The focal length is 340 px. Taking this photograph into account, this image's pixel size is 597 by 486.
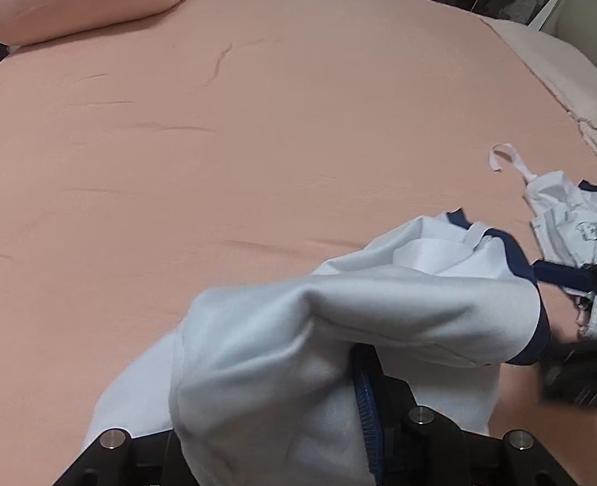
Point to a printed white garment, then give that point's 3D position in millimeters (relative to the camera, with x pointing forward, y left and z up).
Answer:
(590,233), at (310, -367, 19)

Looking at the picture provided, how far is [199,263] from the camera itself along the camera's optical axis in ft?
0.94

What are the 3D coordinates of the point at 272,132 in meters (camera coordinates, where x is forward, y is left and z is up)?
(0.394, 0.032, 0.134)

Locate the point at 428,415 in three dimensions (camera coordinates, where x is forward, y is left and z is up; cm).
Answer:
(7.2, -3.2, -4.3)

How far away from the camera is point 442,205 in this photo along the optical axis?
351 millimetres

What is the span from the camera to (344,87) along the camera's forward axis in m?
0.47

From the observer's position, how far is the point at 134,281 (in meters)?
0.27

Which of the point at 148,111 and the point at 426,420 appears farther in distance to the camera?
the point at 148,111

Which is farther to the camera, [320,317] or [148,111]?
[148,111]

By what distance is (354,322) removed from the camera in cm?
8.3

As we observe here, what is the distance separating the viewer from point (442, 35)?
713mm

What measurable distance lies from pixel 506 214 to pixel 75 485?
43.9 cm

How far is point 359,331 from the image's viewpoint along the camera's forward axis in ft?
0.28

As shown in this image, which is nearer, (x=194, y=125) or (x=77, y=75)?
(x=194, y=125)

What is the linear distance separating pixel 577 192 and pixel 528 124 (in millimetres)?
217

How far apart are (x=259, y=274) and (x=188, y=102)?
11.26 inches

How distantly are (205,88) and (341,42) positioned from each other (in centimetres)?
30.6

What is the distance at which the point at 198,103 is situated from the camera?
42.3cm
